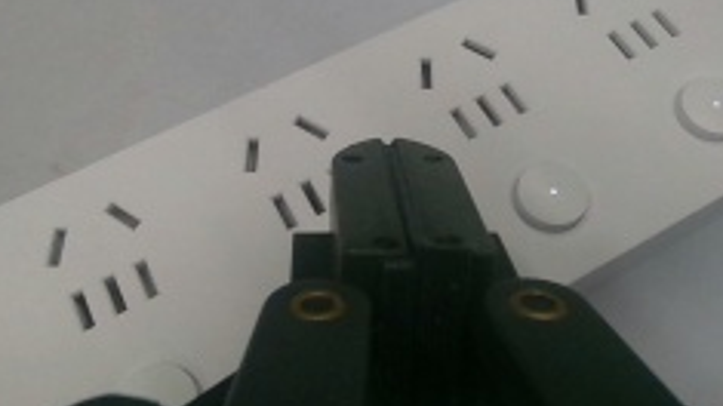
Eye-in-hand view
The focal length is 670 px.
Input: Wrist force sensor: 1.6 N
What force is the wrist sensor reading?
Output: 1.6 N
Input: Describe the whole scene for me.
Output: A long white power strip runs diagonally across a plain pale grey surface, with groups of slots and round white buttons along it. A dark gripper with two brass-coloured rings reaches in from the bottom, its jaws closed or nearly closed and covering part of the strip.
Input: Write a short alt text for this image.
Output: Dark gripper jaws above a white power strip.
Input: The power strip seen at 173,201 is how far from the camera?
Output: 13.4 cm
Input: Would you mind estimating how wide the round button seen at 552,195 is?
Output: 1.5 cm
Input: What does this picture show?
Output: A dark gripper is held over a white power strip with several sockets and round buttons.
Input: Find the distance between the round button seen at 552,195 and the camera.
Output: 13.2 cm
